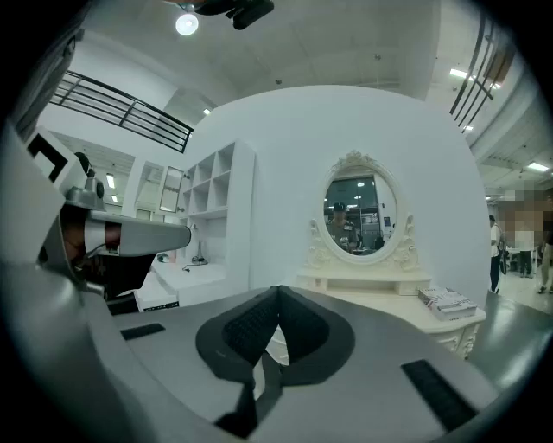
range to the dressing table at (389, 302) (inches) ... 16.9
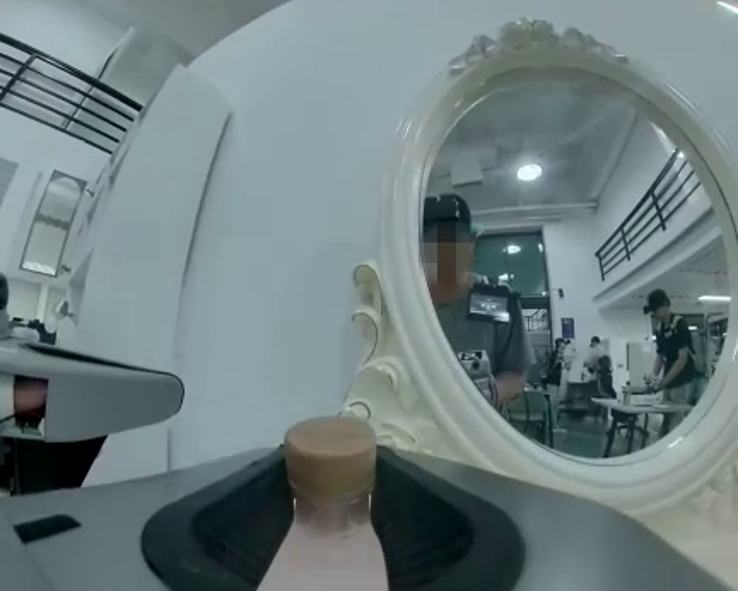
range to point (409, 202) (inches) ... 13.0
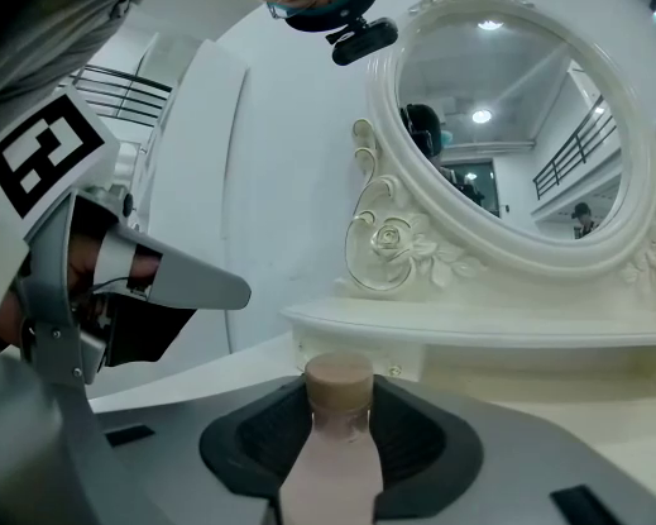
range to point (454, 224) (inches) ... 8.9
